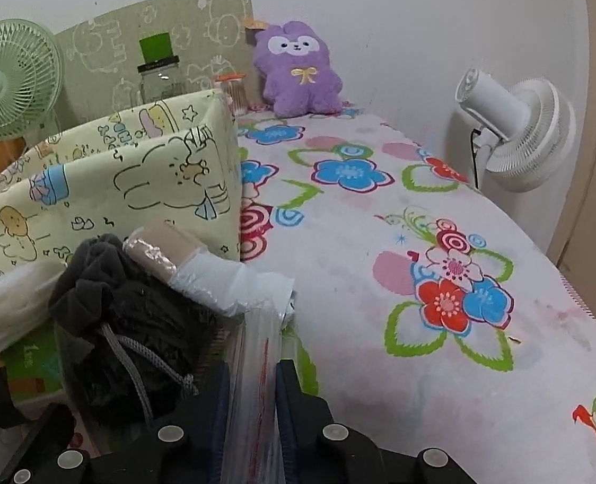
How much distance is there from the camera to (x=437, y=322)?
0.165 m

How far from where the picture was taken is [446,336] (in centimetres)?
15.7

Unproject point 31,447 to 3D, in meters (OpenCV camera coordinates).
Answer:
(-0.089, 0.067, 0.066)

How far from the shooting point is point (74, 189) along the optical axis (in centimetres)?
14.5

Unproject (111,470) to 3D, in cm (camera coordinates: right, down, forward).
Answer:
(-4.1, 5.2, 5.2)

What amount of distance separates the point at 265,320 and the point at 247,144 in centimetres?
33.3

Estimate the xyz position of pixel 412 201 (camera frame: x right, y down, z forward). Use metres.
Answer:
(0.100, -0.037, 0.272)

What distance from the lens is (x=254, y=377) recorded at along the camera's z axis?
107 millimetres

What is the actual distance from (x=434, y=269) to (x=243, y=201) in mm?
170

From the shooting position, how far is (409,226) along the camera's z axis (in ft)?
0.788

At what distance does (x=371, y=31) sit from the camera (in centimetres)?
58.6

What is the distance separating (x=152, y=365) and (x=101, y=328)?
0.106 feet

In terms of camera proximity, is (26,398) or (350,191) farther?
(350,191)

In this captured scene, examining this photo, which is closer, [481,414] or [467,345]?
[481,414]

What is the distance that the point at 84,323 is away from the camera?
123mm

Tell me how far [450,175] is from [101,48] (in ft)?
2.149

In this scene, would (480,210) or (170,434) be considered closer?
(170,434)

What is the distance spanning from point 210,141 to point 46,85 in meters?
0.431

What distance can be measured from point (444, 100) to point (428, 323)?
0.727 meters

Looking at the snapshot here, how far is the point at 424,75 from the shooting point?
656 millimetres

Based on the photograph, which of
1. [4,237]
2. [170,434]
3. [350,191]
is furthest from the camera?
[350,191]

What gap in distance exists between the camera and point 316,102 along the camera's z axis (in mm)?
513

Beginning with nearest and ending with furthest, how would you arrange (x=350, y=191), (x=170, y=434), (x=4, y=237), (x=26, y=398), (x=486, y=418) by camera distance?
(x=170, y=434), (x=26, y=398), (x=486, y=418), (x=4, y=237), (x=350, y=191)
